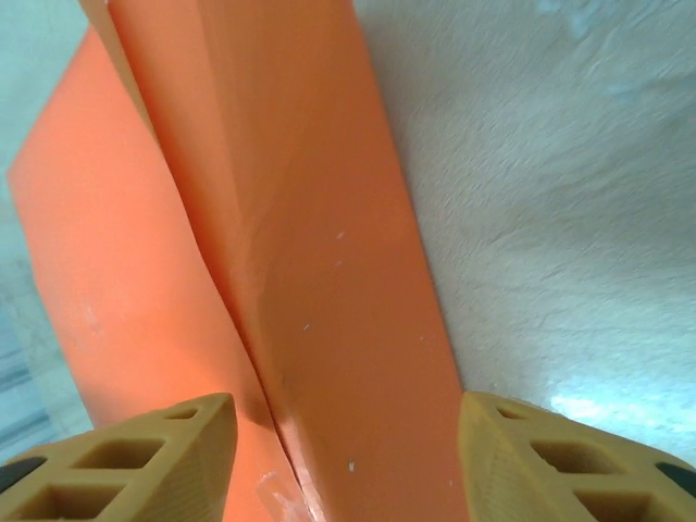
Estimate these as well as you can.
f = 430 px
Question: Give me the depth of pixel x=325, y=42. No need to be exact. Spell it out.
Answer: Ten centimetres

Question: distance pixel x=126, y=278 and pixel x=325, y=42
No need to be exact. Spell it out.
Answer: Eight centimetres

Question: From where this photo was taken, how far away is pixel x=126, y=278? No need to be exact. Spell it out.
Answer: Twelve centimetres

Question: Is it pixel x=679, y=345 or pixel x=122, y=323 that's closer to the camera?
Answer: Pixel x=679, y=345

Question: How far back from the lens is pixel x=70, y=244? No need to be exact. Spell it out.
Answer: Fourteen centimetres

